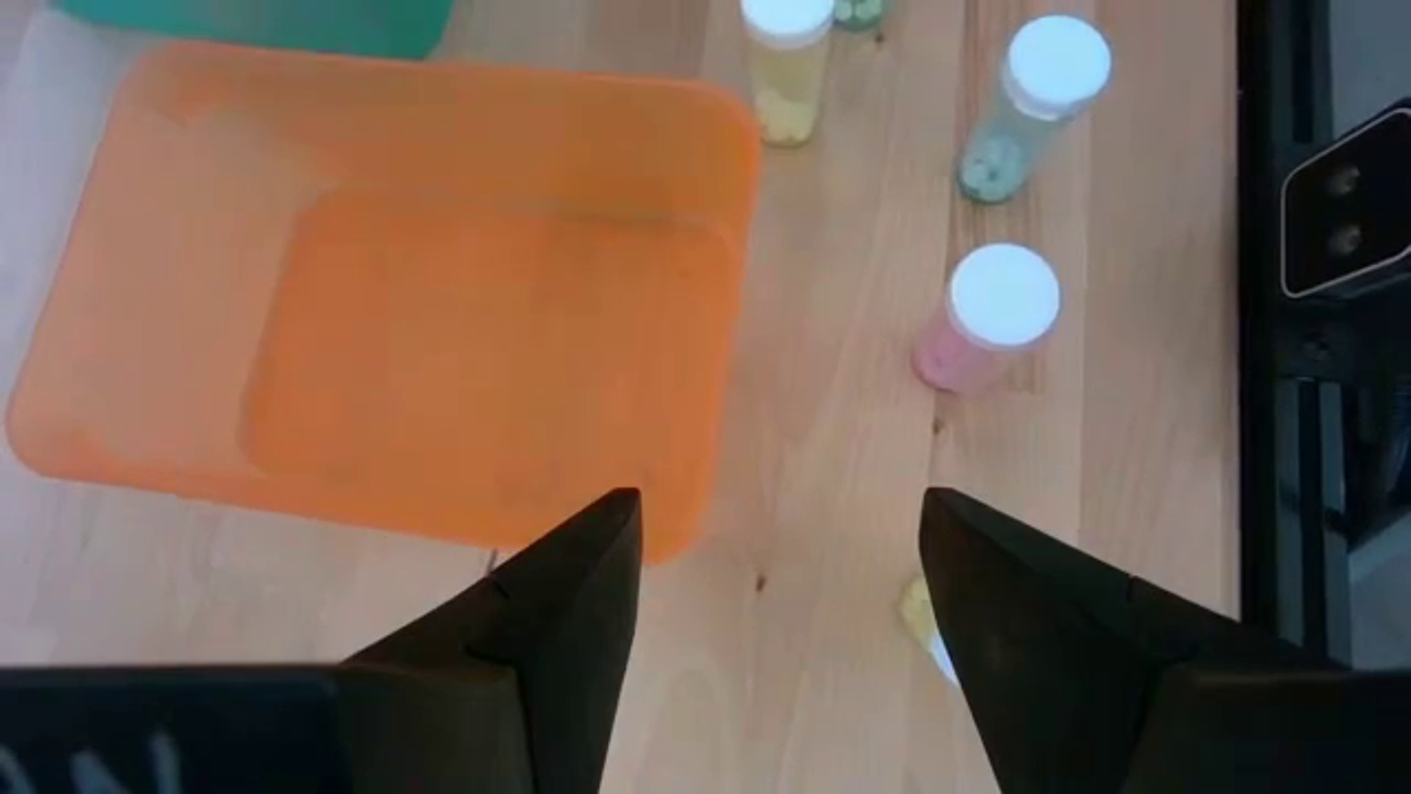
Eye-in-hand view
1. From the camera's view, which of the two is not the rightmost: the pink bottle at (997, 316) or the white-capped bottle at (785, 56)?
The white-capped bottle
2. If a label said the orange bin at (389, 318) is longer than the pink bottle at (997, 316), would the label be inaccurate?
No
3. From the camera's view, which way should the white-capped bottle at (785, 56) be slid if it is meant to get closer to the pink bottle at (997, 316) sideways: right or left?
Right
4. If your eyes travel up the frame, which of the white-capped bottle at (785, 56) or the pink bottle at (997, 316) is the final one they meet?
The white-capped bottle
5. To tow the orange bin at (389, 318) toward the nearer side edge of the picture, do you pull it left?
Yes
